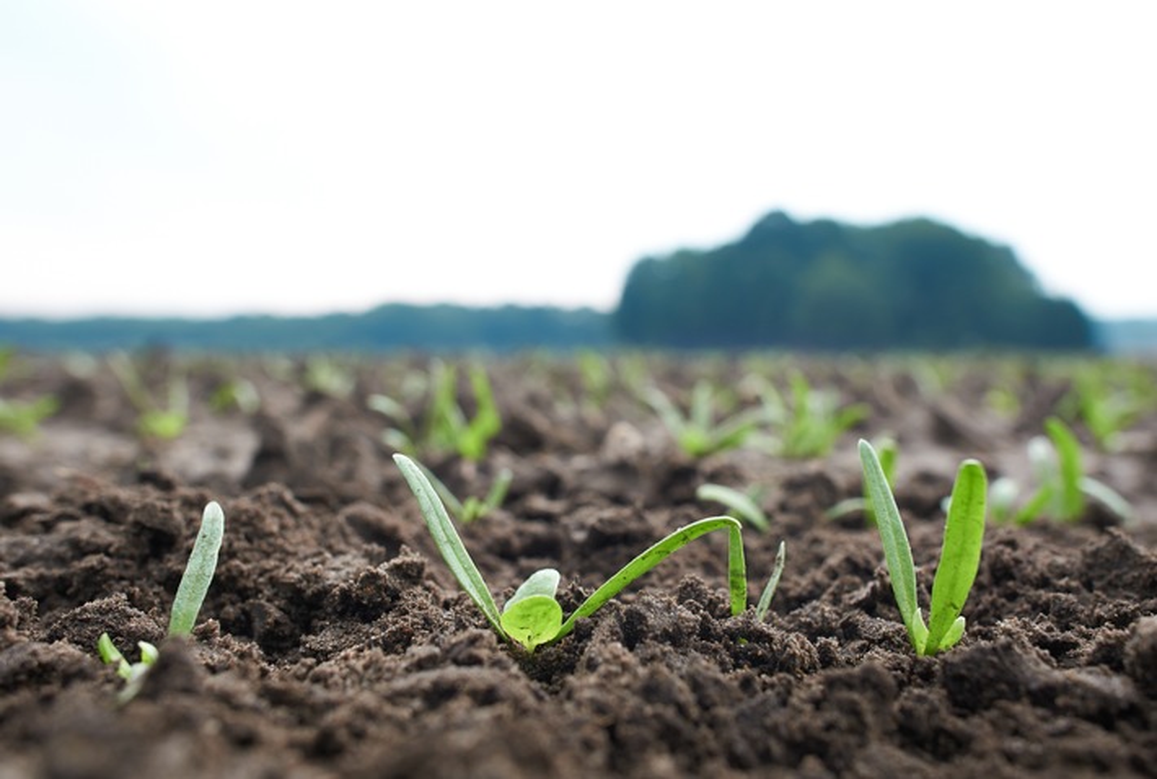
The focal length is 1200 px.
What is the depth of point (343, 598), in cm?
21.5
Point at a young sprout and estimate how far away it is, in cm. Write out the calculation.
Location: (541, 585)
Opposite edges: (447, 563), (773, 589)
Apparent span = √((773 - 447)² + (589 - 563)²) = 327 px
Actual span ≈ 5.3 cm
Distance = focal length · actual span / apparent span = 1200 · 5.3 / 327 = 19.4 cm
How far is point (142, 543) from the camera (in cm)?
24.2
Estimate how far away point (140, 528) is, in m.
0.24
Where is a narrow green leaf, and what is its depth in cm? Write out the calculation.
Location: (893, 543)
Opposite edges: (864, 440), (919, 649)
Apparent span = √((919 - 864)² + (649 - 440)²) = 216 px
Actual span ≈ 3.7 cm
Distance = focal length · actual span / apparent span = 1200 · 3.7 / 216 = 20.6 cm
